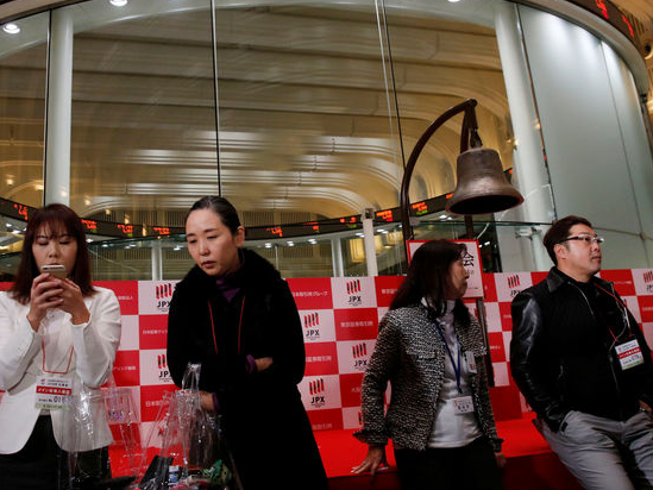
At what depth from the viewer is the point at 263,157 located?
6913 mm

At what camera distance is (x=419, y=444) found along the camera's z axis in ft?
7.90

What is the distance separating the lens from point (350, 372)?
4.12 metres

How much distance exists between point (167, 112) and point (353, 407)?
3.68 m

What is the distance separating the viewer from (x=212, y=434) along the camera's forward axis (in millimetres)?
1785

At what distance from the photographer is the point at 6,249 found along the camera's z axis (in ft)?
19.7

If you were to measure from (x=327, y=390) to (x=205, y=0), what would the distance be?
3707mm

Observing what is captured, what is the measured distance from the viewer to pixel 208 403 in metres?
1.80

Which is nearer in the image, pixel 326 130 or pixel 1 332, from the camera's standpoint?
pixel 1 332

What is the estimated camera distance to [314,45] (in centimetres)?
667

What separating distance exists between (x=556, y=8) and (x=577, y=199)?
197 cm

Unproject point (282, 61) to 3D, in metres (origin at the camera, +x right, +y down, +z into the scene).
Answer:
(-0.47, -1.97, 6.85)

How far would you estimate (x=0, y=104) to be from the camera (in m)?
6.16

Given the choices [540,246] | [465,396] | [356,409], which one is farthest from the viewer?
[540,246]

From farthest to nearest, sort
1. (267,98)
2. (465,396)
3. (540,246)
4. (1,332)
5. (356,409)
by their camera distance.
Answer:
(267,98), (540,246), (356,409), (465,396), (1,332)

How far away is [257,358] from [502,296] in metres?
3.07

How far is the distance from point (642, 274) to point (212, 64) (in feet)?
13.7

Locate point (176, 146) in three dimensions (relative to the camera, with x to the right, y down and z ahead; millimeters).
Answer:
(-1459, -955, 6237)

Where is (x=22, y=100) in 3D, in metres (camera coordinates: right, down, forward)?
(-2.89, -1.37, 6.03)

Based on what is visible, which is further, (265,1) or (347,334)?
(265,1)

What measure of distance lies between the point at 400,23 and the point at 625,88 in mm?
2803

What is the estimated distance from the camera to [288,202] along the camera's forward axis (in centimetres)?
755
